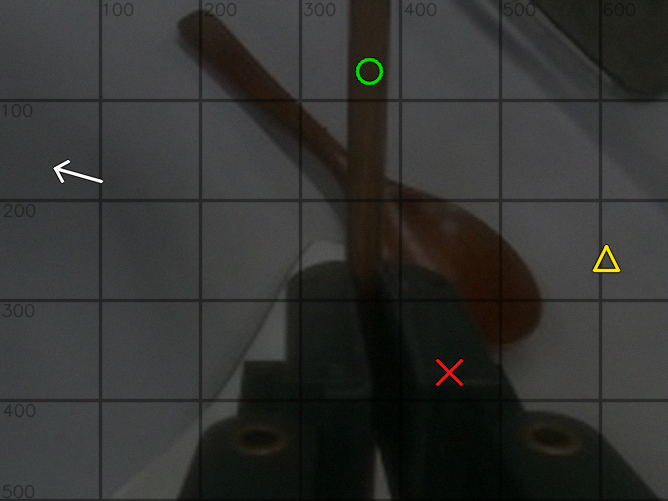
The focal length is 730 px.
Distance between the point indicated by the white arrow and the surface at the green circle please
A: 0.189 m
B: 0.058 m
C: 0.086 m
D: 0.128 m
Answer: A
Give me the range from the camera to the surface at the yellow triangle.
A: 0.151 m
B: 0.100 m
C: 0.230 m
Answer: C
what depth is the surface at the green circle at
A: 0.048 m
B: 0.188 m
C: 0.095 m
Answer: C
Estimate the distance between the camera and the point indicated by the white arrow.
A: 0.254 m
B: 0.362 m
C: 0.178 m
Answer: A
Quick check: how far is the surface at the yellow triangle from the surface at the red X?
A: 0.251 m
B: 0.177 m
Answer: B
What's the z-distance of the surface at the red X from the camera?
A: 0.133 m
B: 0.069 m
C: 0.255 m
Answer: B
